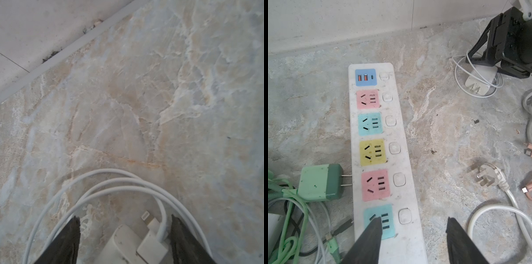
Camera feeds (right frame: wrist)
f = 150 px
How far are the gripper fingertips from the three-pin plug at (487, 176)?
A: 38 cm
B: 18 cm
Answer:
B: 18 cm
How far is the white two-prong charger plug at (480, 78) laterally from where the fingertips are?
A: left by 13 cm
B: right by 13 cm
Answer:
B: right by 13 cm
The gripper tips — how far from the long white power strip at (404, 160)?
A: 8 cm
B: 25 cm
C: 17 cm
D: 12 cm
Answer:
D: 12 cm
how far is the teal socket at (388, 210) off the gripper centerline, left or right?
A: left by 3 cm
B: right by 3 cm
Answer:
A: left by 3 cm
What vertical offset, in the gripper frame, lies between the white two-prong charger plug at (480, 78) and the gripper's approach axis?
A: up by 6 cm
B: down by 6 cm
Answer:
A: up by 6 cm
